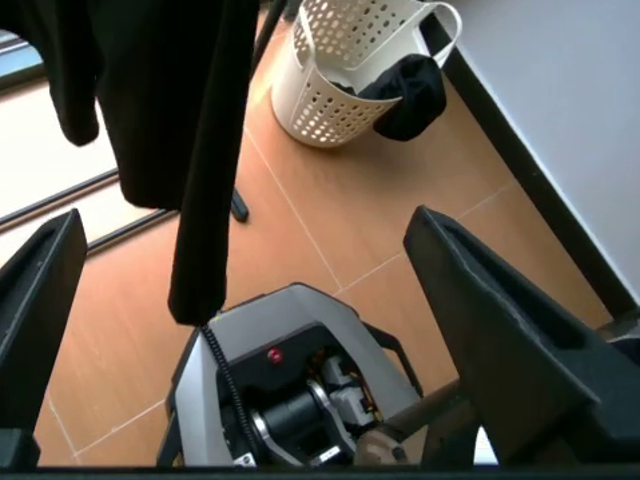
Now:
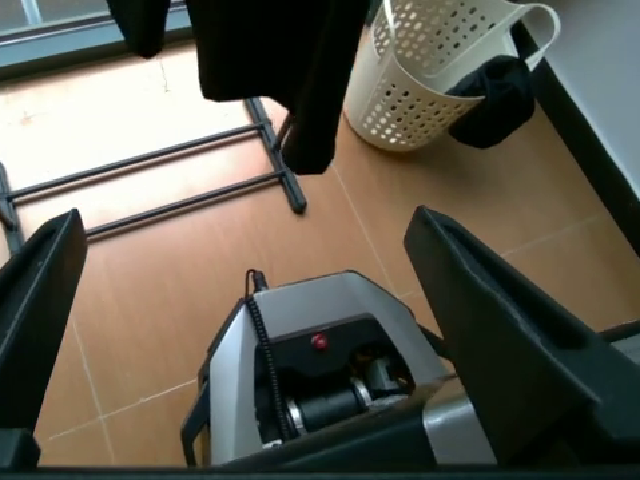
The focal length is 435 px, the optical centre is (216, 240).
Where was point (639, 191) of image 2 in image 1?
[541, 163]
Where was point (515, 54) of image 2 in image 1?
[425, 51]
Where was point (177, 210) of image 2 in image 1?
[125, 235]
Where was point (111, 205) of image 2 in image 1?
hidden
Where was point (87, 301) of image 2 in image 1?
hidden
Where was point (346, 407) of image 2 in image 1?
[306, 409]
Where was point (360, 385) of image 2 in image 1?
[316, 386]
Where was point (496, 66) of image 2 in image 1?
[409, 64]
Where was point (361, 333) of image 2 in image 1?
[312, 340]
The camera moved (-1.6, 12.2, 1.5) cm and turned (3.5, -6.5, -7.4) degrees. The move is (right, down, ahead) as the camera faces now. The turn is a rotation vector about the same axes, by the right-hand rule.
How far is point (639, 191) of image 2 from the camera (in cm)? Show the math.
In image 1: (541, 163)
Lens distortion: too large to triangulate
Depth ≈ 133.1 cm
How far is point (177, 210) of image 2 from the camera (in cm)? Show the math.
In image 1: (125, 235)
Lens distortion: small
Corrected for the turn = (125, 235) rotated by (-3.5, 6.5, 7.4) degrees = (175, 253)
Disparity in y = 253 - 210 = 43 px
Pixels from centre = 253 - 240 = 13 px
Depth = (focal length · move down - pixels from centre · move ahead) / disparity = (435 · 12.2 - 13 · 1.5) / 43 = (5307 - 19.5) / 43 = 5287.5 / 43 = 123.0 cm
